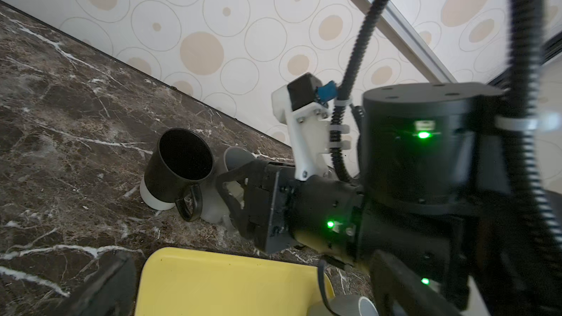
[request] So in this frame, is the gripper off to the right or the left of the handle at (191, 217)?
[reply] right
[request] Would the yellow tray at (210, 298) remain out of reach after the fingertips travel 70cm straight toward it? Reply YES or NO.
[reply] NO
[request] Please indicate whether the mug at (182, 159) is to the left or right of the robot's gripper in the image.
[reply] left
[request] Vertically in the frame, which direction is the mug from the yellow tray at (210, 298): down or up?
[reply] up
[request] Would the fingertips go beyond being level with the mug if the gripper moved 20cm the way it points? Reply YES or NO.
[reply] NO
